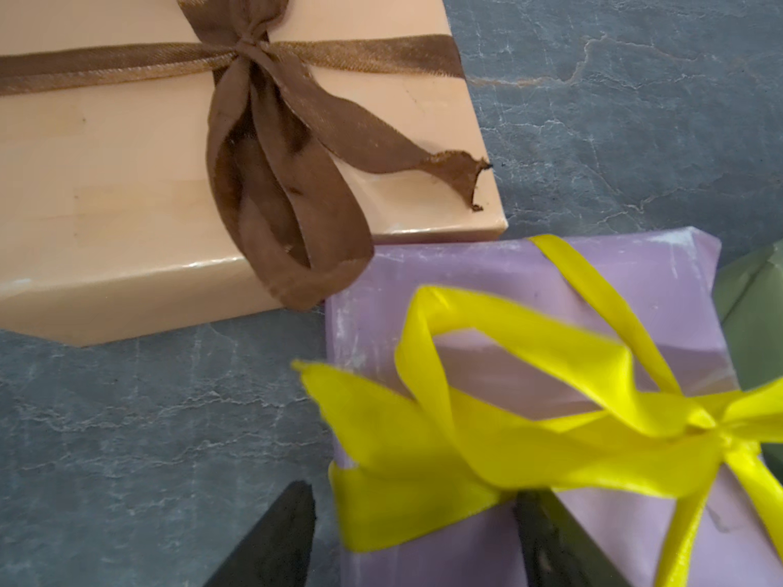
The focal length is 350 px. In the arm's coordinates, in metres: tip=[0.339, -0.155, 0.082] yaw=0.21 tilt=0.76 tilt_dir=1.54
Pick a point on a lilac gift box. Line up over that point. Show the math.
Lilac gift box: pixel (455, 571)
Where the gripper would land: (407, 500)
Offset right in the picture ≈ 0.010 m
Offset up in the picture ≈ -0.013 m
Picture right, in the arm's axes = (cos(yaw), sin(yaw)) = (cos(0.21), sin(0.21)) = (0.978, 0.208)
Picture up, in the arm's axes = (-sin(yaw), cos(yaw)) = (-0.208, 0.978)
Move = offset right × picture right + offset up × picture up = 0.010 × (0.978, 0.208) + (-0.013) × (-0.208, 0.978) = (0.012, -0.011) m
Target = tip + move = (0.339, -0.155) + (0.012, -0.011) = (0.351, -0.166) m
Length of the move = √(0.012² + (-0.011)²) = 0.016 m
Lined up before the move (within 0.02 m)? 0.016 < 0.02, so yes
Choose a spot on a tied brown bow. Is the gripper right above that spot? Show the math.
Tied brown bow: pixel (280, 123)
Where the gripper would land: (407, 500)
Offset right in the picture ≈ -0.042 m
Offset up in the picture ≈ 0.107 m
Picture right, in the arm's axes = (cos(yaw), sin(yaw)) = (cos(0.21), sin(0.21)) = (0.978, 0.208)
Picture up, in the arm's axes = (-sin(yaw), cos(yaw)) = (-0.208, 0.978)
Move = offset right × picture right + offset up × picture up = -0.042 × (0.978, 0.208) + 0.107 × (-0.208, 0.978) = (-0.063, 0.096) m
Target = tip + move = (0.339, -0.155) + (-0.063, 0.096) = (0.276, -0.059) m
Length of the move = √((-0.063)² + 0.096²) = 0.115 m
Lined up (within 0.02 m)? 0.115 ≥ 0.02, so no
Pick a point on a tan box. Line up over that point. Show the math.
Tan box: pixel (81, 249)
Where the gripper would land: (407, 500)
Offset right in the picture ≈ -0.094 m
Offset up in the picture ≈ 0.065 m
Picture right, in the arm's axes = (cos(yaw), sin(yaw)) = (cos(0.21), sin(0.21)) = (0.978, 0.208)
Picture up, in the arm's axes = (-sin(yaw), cos(yaw)) = (-0.208, 0.978)
Move = offset right × picture right + offset up × picture up = -0.094 × (0.978, 0.208) + 0.065 × (-0.208, 0.978) = (-0.105, 0.044) m
Target = tip + move = (0.339, -0.155) + (-0.105, 0.044) = (0.234, -0.111) m
Length of the move = √((-0.105)² + 0.044²) = 0.114 m
Lined up before the move (within 0.02 m)? 0.114 ≥ 0.02, so no
